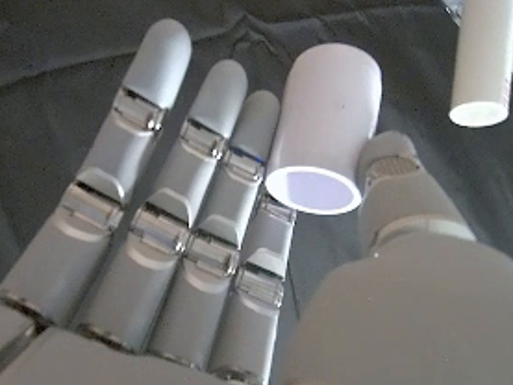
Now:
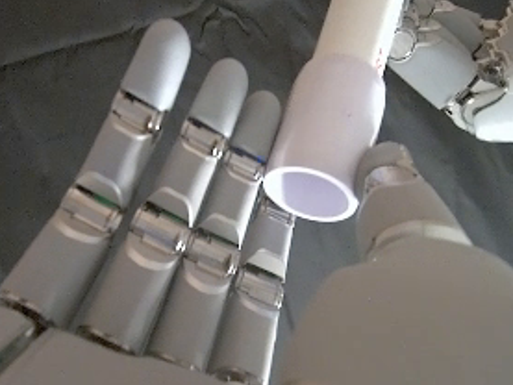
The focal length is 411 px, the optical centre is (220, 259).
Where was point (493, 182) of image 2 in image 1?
[504, 212]
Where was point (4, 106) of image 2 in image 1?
[41, 110]
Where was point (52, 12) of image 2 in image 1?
[93, 24]
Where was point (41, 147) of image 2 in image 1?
[73, 151]
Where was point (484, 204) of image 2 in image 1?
[495, 234]
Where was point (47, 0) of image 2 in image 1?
[89, 14]
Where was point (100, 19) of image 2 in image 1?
[138, 34]
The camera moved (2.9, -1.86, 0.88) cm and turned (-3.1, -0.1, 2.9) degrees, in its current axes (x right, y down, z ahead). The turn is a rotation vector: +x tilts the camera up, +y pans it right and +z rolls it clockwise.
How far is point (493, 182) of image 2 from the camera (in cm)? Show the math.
In image 1: (504, 212)
Lens distortion: small, but non-square pixels can throw off triangulation
Estimated depth ≈ 80.0 cm
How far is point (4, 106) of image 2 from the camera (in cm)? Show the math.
In image 1: (41, 110)
Lens distortion: small, but non-square pixels can throw off triangulation
Estimated depth ≈ 50.5 cm
